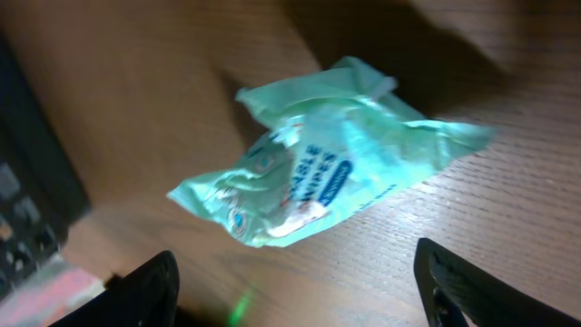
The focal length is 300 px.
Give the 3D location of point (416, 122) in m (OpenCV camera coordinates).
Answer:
(0.040, -0.013, 0.092)

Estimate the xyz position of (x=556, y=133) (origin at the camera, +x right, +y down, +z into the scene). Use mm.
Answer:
(92, -10, 100)

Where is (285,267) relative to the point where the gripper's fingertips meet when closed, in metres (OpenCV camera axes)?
(-0.002, 0.043, 0.123)

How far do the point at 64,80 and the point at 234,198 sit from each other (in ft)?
0.575

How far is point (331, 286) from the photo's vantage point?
206 mm

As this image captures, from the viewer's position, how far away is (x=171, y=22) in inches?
5.72

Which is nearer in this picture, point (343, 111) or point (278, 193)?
point (343, 111)

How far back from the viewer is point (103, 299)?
65 mm

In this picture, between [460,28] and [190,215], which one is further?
[190,215]

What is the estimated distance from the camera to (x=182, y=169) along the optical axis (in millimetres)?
208

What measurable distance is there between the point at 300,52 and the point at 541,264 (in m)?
0.140

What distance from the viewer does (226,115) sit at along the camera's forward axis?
16.3 centimetres

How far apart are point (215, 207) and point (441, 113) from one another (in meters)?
0.108

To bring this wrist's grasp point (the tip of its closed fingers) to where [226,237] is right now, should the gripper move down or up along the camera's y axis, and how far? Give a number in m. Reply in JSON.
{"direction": "down", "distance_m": 0.025}

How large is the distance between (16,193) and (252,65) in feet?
0.826

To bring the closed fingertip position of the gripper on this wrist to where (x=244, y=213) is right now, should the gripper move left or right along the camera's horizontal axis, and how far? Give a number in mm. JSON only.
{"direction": "left", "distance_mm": 20}

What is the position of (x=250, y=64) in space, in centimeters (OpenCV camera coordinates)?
(-1.8, -4.6, 13.8)

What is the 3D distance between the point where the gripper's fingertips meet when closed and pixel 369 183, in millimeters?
39

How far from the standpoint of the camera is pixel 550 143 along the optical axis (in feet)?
0.334

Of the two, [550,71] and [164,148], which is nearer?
[550,71]

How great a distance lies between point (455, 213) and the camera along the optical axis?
0.133m

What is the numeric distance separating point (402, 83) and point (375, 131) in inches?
1.33

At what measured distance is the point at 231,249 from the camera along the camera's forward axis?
239 millimetres

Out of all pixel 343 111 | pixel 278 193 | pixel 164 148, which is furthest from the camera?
pixel 164 148

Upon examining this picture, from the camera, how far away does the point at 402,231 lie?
0.152m

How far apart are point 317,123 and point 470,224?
0.093 m

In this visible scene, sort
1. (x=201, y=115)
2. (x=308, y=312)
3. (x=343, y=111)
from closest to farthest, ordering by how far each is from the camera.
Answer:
(x=343, y=111) < (x=201, y=115) < (x=308, y=312)
